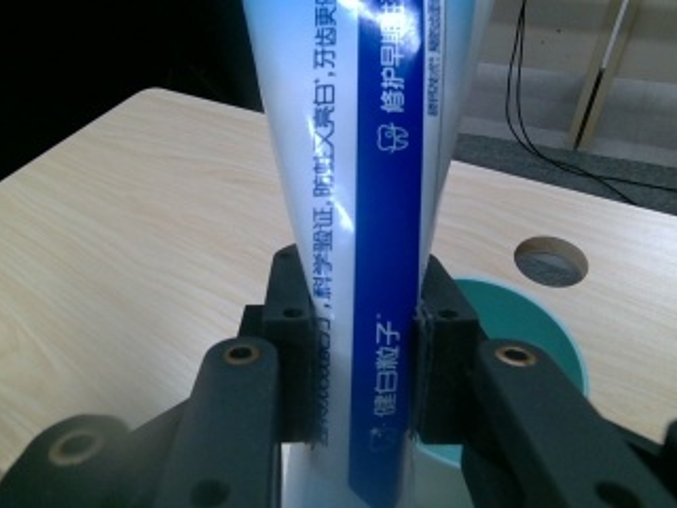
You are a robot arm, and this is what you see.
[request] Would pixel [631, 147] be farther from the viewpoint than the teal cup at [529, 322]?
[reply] Yes.
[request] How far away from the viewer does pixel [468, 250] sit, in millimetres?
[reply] 361 millimetres.
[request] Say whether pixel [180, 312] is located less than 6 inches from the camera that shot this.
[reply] No.
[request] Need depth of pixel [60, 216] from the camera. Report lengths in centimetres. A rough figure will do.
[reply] 44 centimetres.
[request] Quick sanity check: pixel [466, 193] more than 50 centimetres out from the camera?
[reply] No.
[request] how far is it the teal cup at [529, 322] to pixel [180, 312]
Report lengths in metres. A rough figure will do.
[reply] 0.25 metres.
